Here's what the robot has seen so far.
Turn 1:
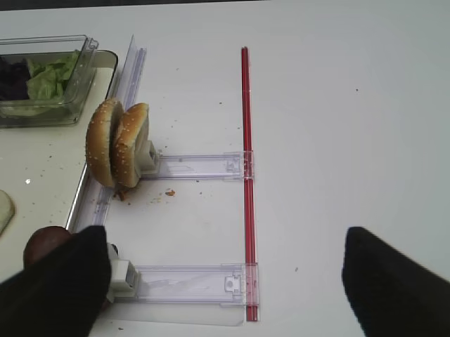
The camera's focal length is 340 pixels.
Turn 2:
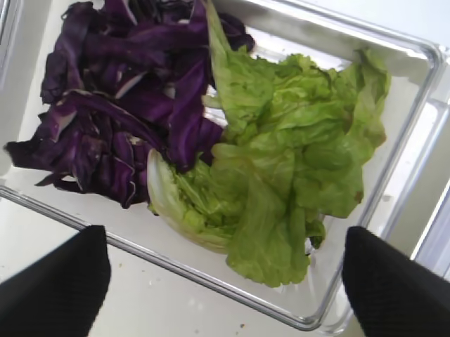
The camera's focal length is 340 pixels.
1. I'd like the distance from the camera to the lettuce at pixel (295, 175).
Looks like 16.9 cm.
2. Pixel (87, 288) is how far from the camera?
I'd estimate 10.2 cm.
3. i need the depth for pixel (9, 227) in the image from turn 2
The camera is 23.9 cm from pixel (9, 227) in the image from turn 2.
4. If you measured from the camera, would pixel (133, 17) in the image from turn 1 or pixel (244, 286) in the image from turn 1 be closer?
It's pixel (244, 286) in the image from turn 1.
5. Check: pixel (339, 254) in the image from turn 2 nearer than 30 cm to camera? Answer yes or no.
yes
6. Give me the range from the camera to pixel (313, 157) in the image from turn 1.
It's about 41.3 cm away.
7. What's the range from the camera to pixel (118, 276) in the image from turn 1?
It's about 29.3 cm away.
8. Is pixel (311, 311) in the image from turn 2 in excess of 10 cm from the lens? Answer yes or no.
yes
